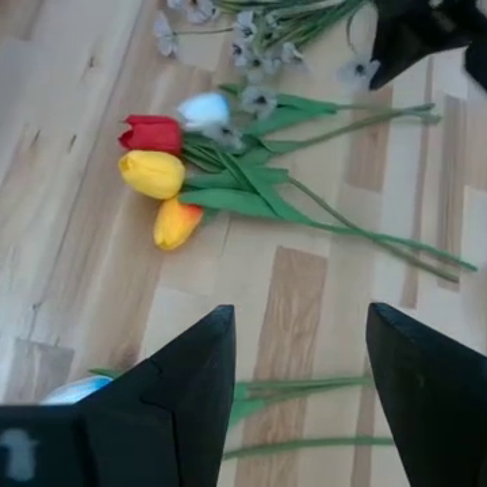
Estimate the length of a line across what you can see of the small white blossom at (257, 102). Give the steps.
Physical span ≈ 3.3 cm
Endpoints: (241, 102), (276, 102)
Span in pixels = 276 - 241 = 35 px
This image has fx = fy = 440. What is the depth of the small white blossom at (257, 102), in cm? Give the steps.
Distance from the camera = focal length · physical span / span in pixels = 440 · 3.3 / 35 = 41.5 cm
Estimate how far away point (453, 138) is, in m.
0.45
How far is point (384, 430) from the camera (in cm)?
35.3
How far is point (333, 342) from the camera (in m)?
0.36
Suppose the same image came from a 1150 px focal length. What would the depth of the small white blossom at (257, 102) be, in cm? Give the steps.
Distance from the camera = focal length · physical span / span in pixels = 1150 · 3.3 / 35 = 108.4 cm
